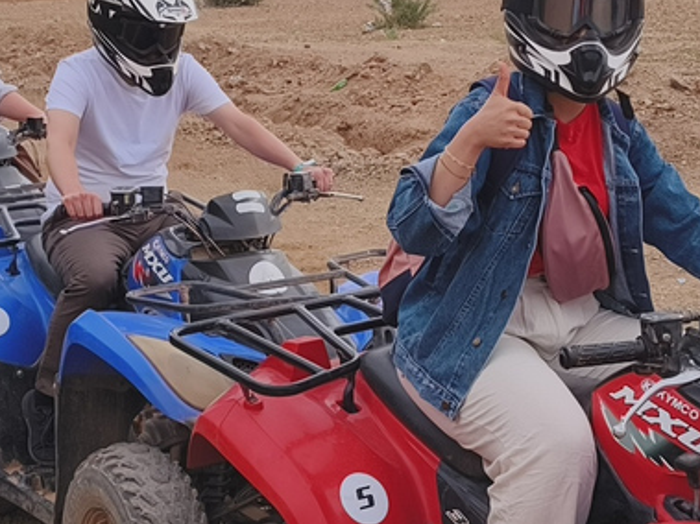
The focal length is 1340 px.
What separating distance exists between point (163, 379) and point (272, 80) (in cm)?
1289

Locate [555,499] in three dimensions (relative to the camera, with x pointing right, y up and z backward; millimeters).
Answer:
(412, -478, -2749)

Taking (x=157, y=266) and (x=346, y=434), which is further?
(x=157, y=266)

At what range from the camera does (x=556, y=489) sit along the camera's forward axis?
108 inches

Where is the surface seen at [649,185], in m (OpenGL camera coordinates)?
(0.74, 0.19, -3.36)

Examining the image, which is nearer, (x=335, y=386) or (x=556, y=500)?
(x=556, y=500)

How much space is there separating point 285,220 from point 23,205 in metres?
5.09

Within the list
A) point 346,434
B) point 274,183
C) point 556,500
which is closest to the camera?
point 556,500

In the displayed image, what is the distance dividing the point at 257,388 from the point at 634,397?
982mm

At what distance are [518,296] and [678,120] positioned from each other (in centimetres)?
993

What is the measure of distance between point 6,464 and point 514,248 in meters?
2.71

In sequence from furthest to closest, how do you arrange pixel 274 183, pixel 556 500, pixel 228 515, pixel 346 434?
1. pixel 274 183
2. pixel 228 515
3. pixel 346 434
4. pixel 556 500

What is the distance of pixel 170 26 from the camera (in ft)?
16.0

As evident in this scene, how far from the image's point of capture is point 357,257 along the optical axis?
446cm

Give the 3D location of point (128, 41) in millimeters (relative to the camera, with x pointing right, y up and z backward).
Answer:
(-820, 817, -4906)

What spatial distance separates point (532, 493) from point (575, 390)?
325 mm

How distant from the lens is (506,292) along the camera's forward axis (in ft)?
9.74

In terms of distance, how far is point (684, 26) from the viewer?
22.5m

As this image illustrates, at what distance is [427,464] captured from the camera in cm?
316

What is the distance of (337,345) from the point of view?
3.48 metres

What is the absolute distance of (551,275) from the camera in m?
3.09

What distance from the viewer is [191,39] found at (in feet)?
65.9

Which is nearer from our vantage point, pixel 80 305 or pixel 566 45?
pixel 566 45
